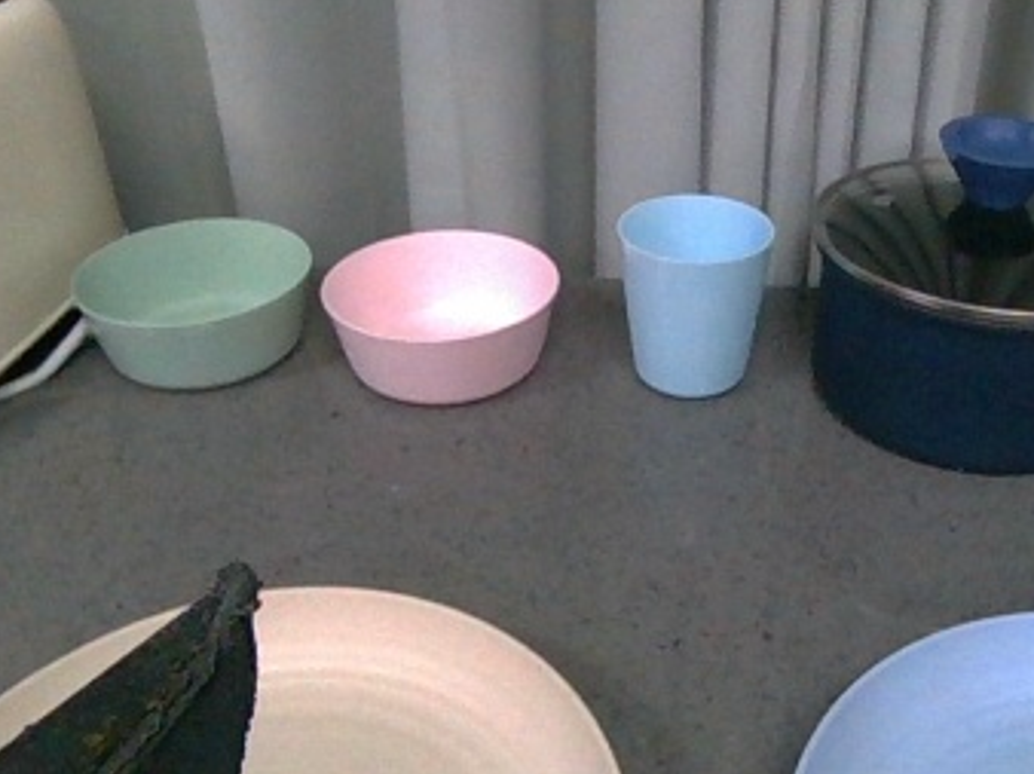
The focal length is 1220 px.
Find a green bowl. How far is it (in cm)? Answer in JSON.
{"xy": [221, 273], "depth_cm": 65.8}
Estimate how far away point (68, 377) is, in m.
0.602
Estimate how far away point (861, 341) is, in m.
0.554
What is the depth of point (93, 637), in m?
0.454
